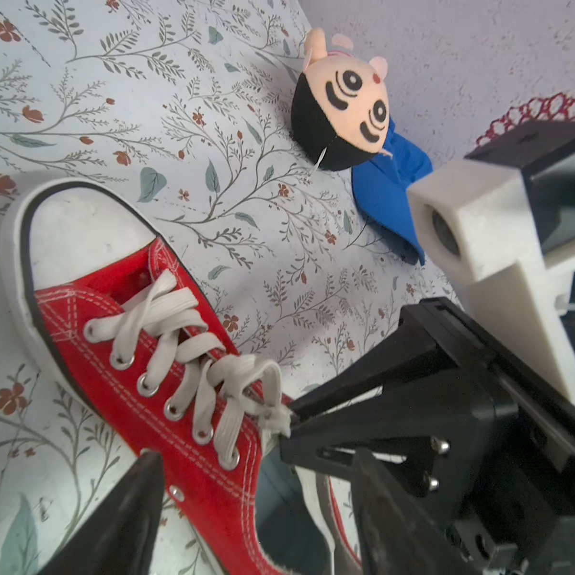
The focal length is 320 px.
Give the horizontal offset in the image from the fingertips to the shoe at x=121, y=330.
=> Left 0.066 metres
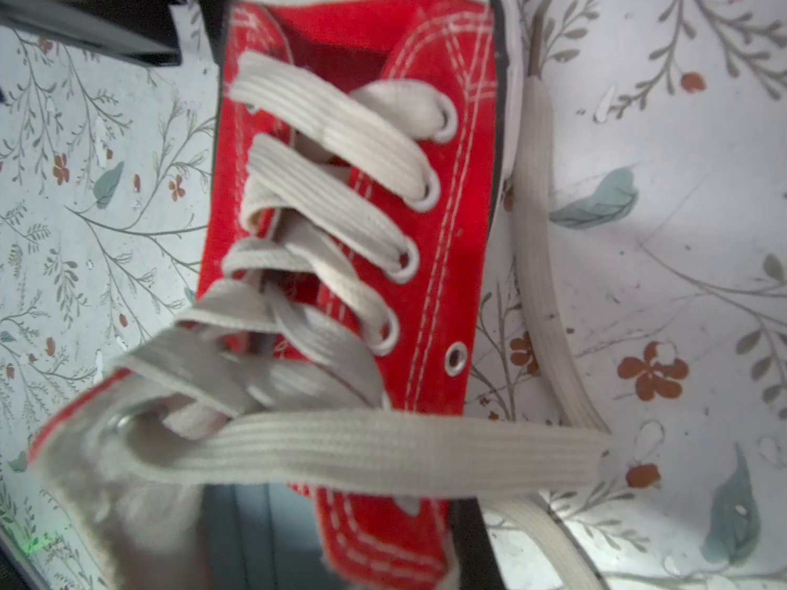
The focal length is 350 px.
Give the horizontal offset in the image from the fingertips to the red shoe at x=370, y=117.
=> Left 0.016 metres
